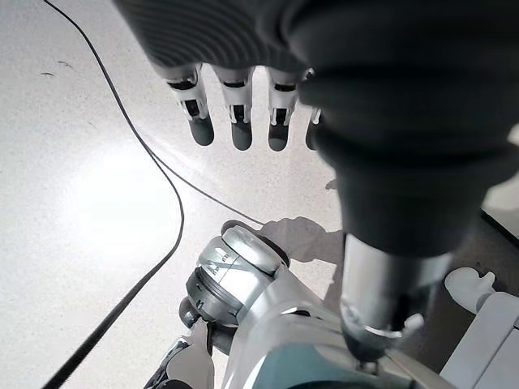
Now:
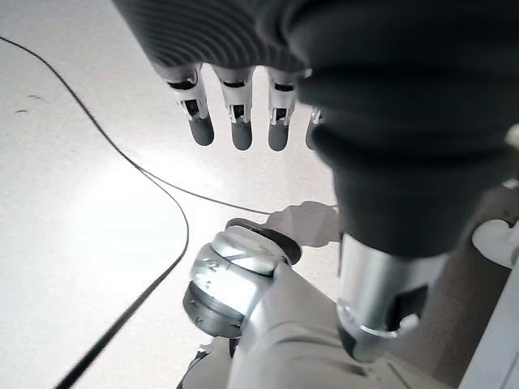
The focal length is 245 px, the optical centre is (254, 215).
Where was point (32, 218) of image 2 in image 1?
[32, 179]
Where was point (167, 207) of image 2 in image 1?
[170, 196]
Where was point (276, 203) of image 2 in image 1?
[272, 211]
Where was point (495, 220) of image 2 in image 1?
[468, 268]
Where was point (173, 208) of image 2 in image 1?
[177, 198]
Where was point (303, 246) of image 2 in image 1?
[292, 260]
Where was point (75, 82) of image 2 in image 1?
[108, 59]
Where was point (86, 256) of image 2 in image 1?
[79, 227]
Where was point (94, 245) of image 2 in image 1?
[90, 218]
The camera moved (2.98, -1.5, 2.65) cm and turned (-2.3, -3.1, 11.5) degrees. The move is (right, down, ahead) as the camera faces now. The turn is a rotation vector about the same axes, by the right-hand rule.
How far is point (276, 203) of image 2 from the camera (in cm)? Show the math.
Match in image 1: (272, 211)
Lens distortion: small
Without the rotation = (272, 211) rotated by (2.3, 3.1, -11.5) degrees = (283, 196)
Parallax in x = 283 - 276 = 7 px, too small to triangulate
Depth ≈ 62.1 cm
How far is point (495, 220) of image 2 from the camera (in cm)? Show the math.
Match in image 1: (468, 268)
Lens distortion: small
Without the rotation = (468, 268) rotated by (2.3, 3.1, -11.5) degrees = (497, 213)
Parallax in y = 213 - 220 = -7 px, too small to triangulate
Depth ≈ 60.2 cm
